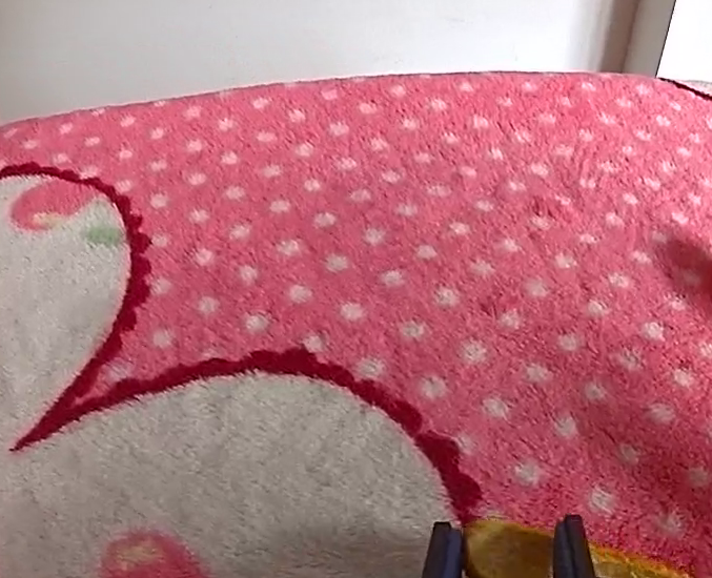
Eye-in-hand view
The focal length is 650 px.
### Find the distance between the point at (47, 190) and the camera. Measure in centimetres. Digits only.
22.7

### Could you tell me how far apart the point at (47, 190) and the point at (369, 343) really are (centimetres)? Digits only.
14.3

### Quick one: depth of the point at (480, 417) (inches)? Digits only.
6.2

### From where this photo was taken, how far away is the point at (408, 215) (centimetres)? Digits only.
21.6

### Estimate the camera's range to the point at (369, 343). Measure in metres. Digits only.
0.177

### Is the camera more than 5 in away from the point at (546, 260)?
Yes

